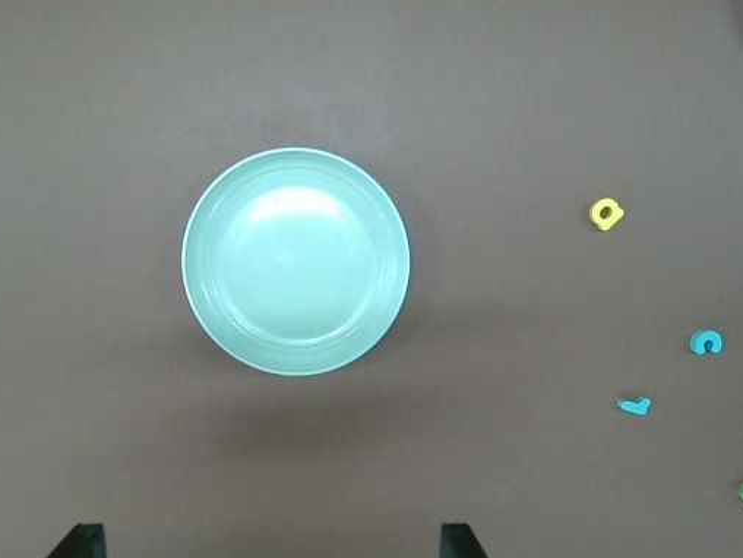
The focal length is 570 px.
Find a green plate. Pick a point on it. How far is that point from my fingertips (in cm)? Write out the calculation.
Where the fingertips would meet: pixel (274, 535), depth: about 16.4 cm
Green plate: pixel (297, 249), depth: about 51.0 cm
Forward = object depth - fingertip depth = 51.0 - 16.4 = 34.6 cm
Right of the fingertips: about -0.1 cm
Down from the fingertips: about -12.6 cm
Straight-line distance = sqrt(forward^2 + right^2 + down^2) = sqrt(34.6^2 + (-0.1)^2 + (-12.6)^2) = 36.8 cm
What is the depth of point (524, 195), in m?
0.503
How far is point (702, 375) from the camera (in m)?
0.531
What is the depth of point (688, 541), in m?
0.562
